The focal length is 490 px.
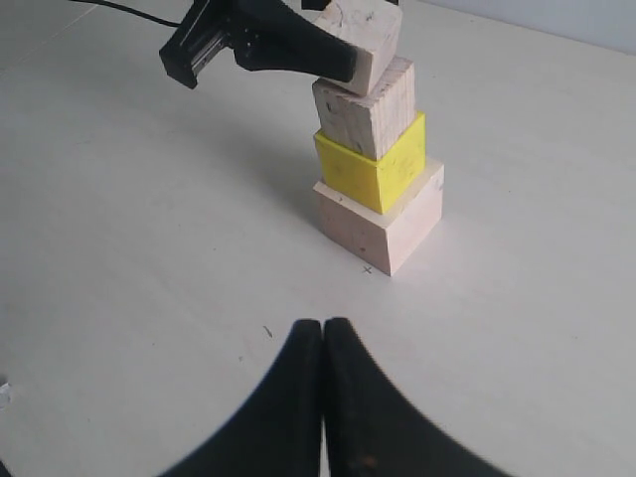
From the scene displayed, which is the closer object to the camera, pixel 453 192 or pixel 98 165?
pixel 453 192

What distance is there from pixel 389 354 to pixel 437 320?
0.169ft

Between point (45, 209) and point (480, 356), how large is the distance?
500mm

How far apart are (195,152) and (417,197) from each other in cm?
30.3

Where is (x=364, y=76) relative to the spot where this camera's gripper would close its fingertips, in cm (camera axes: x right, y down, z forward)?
(2.7, -12.0, 17.8)

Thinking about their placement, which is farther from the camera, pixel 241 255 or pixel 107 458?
pixel 241 255

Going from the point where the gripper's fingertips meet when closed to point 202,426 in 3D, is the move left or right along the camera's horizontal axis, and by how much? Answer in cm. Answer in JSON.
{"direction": "left", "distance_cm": 9.5}

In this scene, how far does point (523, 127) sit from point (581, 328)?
0.229m

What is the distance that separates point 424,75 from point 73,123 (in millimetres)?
466

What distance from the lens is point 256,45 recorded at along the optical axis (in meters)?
0.319

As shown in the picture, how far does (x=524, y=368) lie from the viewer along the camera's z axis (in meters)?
0.388

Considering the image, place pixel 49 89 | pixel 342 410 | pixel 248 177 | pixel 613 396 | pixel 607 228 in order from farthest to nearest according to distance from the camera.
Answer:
pixel 49 89
pixel 248 177
pixel 607 228
pixel 613 396
pixel 342 410

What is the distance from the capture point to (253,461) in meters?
0.064

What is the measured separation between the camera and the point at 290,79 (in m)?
0.634

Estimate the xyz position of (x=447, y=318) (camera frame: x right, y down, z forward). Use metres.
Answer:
(0.113, 0.086, 0.422)

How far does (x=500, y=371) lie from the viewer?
15.37 inches

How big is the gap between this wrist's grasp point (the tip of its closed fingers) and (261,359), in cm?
32.5

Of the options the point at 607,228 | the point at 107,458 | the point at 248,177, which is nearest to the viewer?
the point at 107,458

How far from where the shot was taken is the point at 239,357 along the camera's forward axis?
0.433 m

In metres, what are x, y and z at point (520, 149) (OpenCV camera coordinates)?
(0.213, -0.072, 0.516)

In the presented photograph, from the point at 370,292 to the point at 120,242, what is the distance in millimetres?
276

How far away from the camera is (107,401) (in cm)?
43.1

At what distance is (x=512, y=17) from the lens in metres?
0.641

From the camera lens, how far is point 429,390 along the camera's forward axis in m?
0.391

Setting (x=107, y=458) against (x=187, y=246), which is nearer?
(x=107, y=458)

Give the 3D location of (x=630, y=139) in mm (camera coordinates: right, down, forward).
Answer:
(318, -79, 501)

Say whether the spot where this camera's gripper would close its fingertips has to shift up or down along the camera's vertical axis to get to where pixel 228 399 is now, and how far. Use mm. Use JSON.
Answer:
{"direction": "down", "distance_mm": 119}
